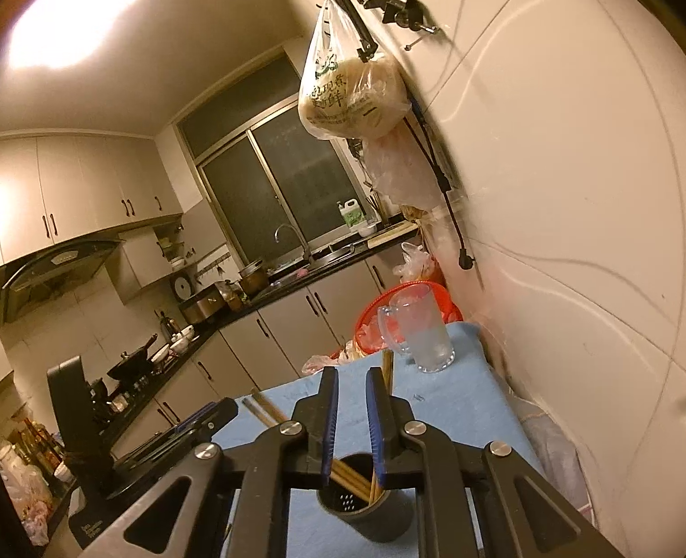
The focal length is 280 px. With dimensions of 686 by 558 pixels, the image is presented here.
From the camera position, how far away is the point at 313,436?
71 millimetres

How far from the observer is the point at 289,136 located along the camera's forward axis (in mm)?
1955

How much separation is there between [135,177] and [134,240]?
538 millimetres

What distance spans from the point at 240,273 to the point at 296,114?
1.338 m

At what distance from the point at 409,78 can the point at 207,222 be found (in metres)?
2.072

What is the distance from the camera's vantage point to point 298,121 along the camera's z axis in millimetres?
1917

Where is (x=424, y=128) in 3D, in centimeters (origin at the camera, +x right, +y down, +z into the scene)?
(16.6, -31.5, 49.4)

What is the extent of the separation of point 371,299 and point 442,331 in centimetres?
110.8

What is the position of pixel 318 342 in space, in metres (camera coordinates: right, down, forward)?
(-0.151, 0.390, 1.670)

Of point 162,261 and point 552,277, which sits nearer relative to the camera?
point 552,277

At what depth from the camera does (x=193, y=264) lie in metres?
2.162

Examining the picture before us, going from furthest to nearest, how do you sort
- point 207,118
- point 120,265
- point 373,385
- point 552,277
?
point 207,118 > point 120,265 > point 552,277 > point 373,385

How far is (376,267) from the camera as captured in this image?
1501 mm

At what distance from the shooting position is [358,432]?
41.1cm

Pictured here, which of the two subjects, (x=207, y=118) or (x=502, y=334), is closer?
(x=502, y=334)

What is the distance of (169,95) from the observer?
1501 millimetres

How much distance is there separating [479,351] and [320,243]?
1.754 meters

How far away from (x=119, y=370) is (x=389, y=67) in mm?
1727

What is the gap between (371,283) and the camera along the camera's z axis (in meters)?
1.531

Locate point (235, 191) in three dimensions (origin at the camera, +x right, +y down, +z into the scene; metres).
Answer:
(-0.889, -0.739, 2.087)

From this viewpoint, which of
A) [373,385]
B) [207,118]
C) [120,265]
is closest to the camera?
[373,385]

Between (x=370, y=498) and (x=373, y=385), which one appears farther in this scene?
(x=370, y=498)

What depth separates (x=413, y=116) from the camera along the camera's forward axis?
52.6cm
